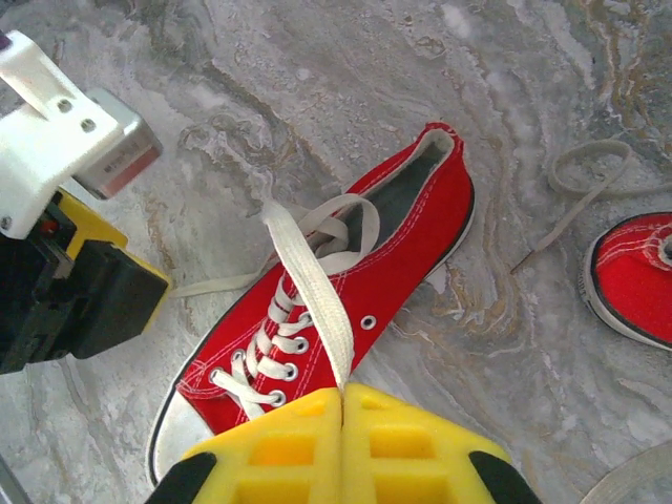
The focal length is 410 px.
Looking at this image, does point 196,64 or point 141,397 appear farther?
point 196,64

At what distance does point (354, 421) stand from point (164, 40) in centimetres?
39.0

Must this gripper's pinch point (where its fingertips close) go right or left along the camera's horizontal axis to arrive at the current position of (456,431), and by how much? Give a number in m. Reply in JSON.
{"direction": "right", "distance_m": 0.019}

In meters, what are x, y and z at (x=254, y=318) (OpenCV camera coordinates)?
(-0.048, 0.038, 0.237)

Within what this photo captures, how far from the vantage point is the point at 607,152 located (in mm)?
236

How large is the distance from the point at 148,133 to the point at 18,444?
0.278 metres

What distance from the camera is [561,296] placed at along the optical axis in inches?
8.89

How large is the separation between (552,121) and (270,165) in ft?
0.616

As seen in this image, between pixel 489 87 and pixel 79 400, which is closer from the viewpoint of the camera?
pixel 489 87

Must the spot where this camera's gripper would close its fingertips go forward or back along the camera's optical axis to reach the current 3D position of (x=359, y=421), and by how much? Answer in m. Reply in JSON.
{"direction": "back", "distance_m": 0.019}

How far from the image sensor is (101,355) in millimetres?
299

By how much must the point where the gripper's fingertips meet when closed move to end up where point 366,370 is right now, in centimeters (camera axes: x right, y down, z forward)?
(1.7, 3.5, 15.2)

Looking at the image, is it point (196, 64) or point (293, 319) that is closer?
point (293, 319)

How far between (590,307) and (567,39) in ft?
0.561

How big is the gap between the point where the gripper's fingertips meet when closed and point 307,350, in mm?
120

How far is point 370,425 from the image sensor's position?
0.238 ft

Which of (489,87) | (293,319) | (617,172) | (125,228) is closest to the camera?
(293,319)

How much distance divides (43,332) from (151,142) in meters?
0.100

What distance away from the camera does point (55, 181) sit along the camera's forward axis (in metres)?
0.154

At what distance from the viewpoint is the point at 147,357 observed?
289mm

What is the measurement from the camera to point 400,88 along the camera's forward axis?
0.283 meters

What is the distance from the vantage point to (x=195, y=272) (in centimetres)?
29.4

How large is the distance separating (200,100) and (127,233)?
12.1 cm

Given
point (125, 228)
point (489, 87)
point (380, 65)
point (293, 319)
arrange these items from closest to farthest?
point (293, 319)
point (489, 87)
point (380, 65)
point (125, 228)

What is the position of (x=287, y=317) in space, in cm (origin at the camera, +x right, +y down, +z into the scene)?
(-2.6, 3.3, 20.9)

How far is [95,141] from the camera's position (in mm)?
154

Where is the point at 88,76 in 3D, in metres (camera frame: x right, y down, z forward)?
(-0.229, -0.163, 0.374)
